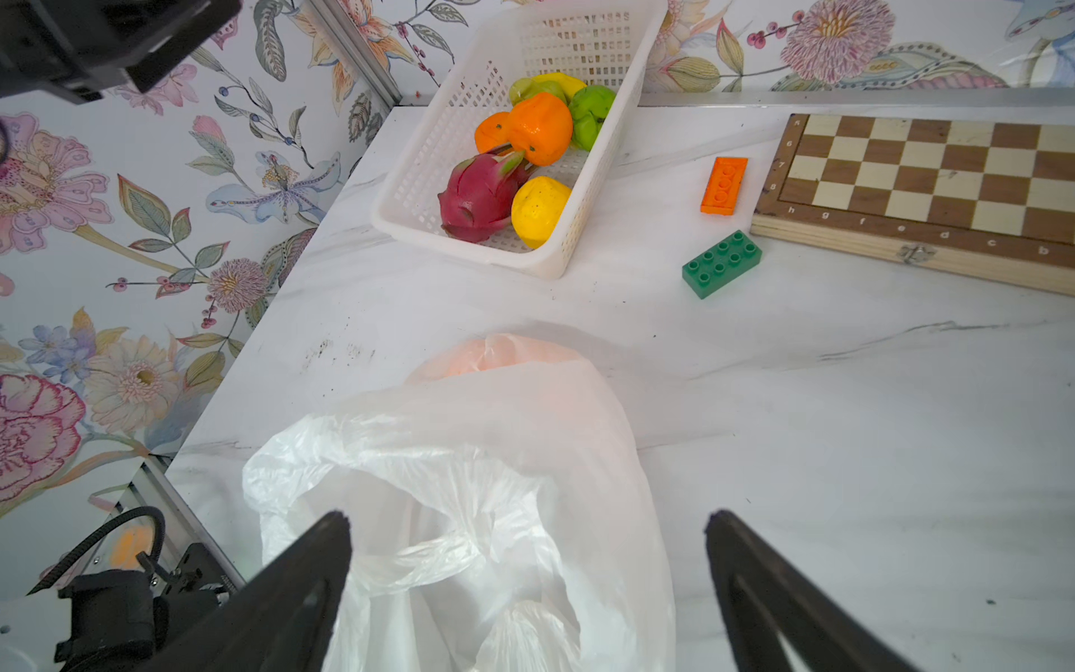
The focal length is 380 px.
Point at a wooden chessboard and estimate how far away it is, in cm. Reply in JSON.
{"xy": [953, 197], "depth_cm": 29.9}
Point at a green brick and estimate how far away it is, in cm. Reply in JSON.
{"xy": [733, 255], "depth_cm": 35.6}
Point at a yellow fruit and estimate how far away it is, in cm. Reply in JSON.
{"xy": [543, 197], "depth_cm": 39.5}
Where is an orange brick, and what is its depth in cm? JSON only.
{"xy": [725, 178], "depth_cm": 40.0}
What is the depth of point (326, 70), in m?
0.69
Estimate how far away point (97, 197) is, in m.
0.49
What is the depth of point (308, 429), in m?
0.17
